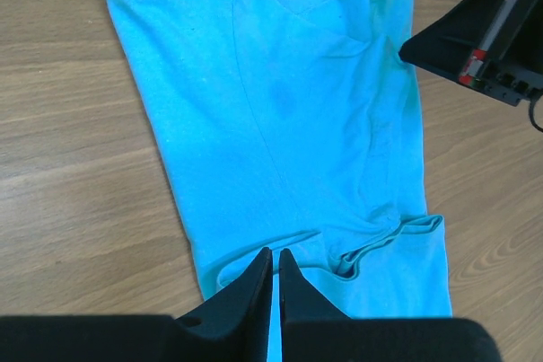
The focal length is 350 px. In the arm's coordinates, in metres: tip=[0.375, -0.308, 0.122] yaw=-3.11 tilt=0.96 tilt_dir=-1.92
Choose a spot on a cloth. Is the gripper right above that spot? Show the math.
Cloth: pixel (280, 95)
Spot straight below the gripper: (213, 238)
Error right in the picture: about 0.049 m
Error up in the picture: about 0.100 m
Picture right, in the arm's axes = (cos(yaw), sin(yaw)) = (cos(-3.11), sin(-3.11)) = (-1.000, -0.032)
Picture up, in the arm's axes = (-sin(yaw), cos(yaw)) = (0.032, -1.000)
Move = error right * picture right + error up * picture up = 0.049 * (-1.000, -0.032) + 0.100 * (0.032, -1.000) = (-0.046, -0.102) m
Goal = tip + move = (0.375, -0.308) + (-0.046, -0.102) = (0.329, -0.410) m
Distance to move = sqrt((-0.046)^2 + (-0.102)^2) = 0.112 m
Lined up (within 0.02 m)? 0.112 >= 0.02, so no
